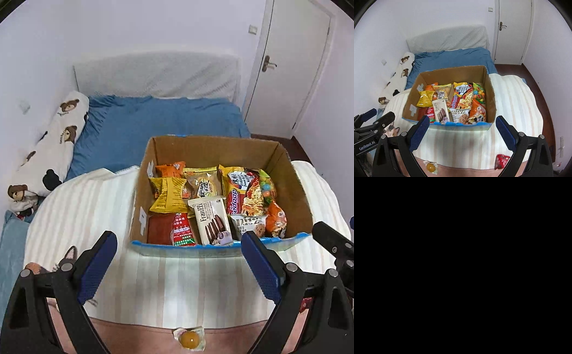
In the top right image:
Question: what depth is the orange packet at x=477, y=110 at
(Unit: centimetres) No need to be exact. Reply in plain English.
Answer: The camera sees the orange packet at x=477, y=110 at a depth of 30 centimetres.

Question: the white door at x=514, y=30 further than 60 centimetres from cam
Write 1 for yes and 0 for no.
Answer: 1

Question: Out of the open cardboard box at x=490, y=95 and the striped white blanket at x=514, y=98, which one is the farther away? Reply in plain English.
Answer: Of the open cardboard box at x=490, y=95 and the striped white blanket at x=514, y=98, the one farther from the camera is the striped white blanket.

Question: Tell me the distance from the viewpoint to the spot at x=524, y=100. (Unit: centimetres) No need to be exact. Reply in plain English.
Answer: The distance between the lens and the spot at x=524, y=100 is 33 centimetres.

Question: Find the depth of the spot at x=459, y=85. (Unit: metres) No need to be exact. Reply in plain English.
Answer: From where the picture was taken, the spot at x=459, y=85 is about 0.43 metres away.

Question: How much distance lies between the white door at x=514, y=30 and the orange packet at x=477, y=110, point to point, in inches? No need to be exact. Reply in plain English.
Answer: The white door at x=514, y=30 and the orange packet at x=477, y=110 are 72 inches apart.

